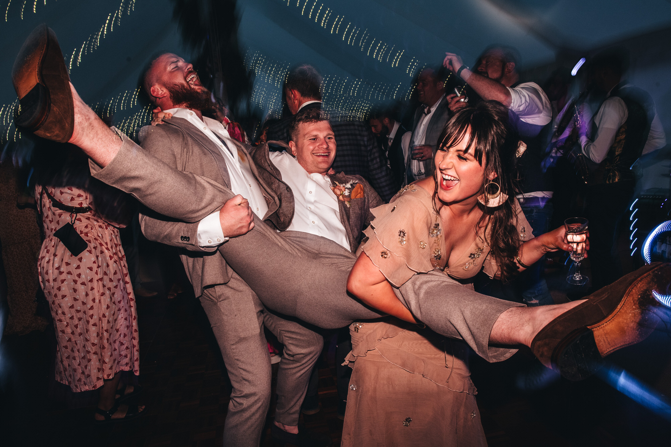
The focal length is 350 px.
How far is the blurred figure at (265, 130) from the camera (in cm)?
296.9
